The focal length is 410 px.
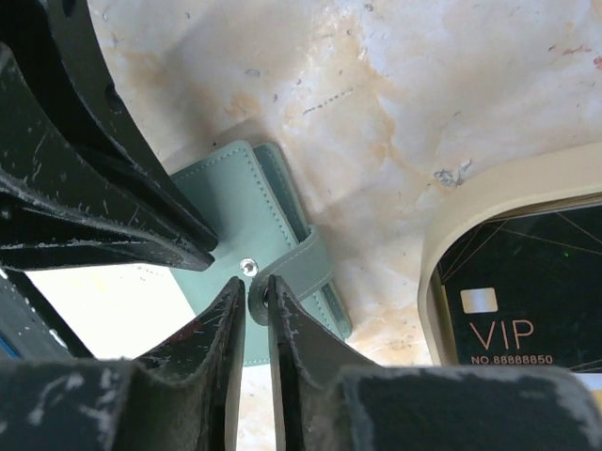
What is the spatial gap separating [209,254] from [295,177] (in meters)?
0.050

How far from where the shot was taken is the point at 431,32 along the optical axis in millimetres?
141

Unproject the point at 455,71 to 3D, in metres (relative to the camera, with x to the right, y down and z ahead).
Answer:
(0.053, -0.053, 0.145)

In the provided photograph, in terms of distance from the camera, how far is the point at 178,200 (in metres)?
0.152

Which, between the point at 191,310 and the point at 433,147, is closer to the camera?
the point at 433,147

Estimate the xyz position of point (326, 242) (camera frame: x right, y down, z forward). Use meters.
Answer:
(0.011, 0.008, 0.188)

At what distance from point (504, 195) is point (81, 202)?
120 mm

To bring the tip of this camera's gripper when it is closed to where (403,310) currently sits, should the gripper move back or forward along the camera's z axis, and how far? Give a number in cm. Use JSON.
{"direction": "forward", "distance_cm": 4.5}

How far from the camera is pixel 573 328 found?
5.50 inches

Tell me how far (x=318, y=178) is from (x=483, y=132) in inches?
2.54

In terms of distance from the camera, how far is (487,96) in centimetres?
14.5

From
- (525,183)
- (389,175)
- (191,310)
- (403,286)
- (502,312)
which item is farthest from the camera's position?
(191,310)

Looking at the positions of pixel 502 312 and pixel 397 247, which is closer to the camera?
pixel 502 312

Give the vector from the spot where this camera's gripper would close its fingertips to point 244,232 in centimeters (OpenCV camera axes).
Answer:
(-0.9, -1.8, 3.0)

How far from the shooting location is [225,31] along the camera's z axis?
15.8 centimetres

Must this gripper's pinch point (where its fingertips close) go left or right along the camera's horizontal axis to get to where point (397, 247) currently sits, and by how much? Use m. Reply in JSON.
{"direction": "right", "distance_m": 0.058}

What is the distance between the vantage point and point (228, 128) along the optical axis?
0.176 meters

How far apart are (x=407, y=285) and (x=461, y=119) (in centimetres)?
7.5

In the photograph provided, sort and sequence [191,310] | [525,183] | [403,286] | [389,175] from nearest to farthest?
[525,183] < [389,175] < [403,286] < [191,310]

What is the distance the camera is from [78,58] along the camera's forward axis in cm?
10.3

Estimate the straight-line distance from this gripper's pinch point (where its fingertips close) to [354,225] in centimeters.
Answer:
5.5

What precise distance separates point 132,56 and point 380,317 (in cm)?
16.5

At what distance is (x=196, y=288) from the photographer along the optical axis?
202mm

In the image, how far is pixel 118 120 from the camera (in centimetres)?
12.4

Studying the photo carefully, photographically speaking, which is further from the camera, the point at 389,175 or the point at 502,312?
the point at 389,175

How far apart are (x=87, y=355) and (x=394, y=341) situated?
22.4 centimetres

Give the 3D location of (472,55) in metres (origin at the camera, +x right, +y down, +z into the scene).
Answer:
(0.057, -0.057, 0.141)
